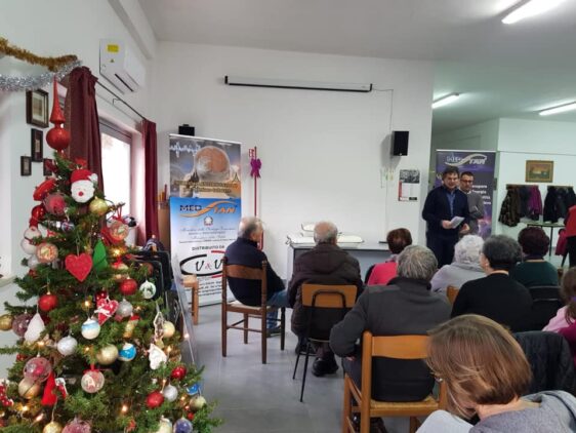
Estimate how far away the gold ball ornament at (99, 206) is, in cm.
118.7
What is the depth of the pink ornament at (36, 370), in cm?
110.6
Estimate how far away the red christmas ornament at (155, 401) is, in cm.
120.8
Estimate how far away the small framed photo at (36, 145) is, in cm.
208.0
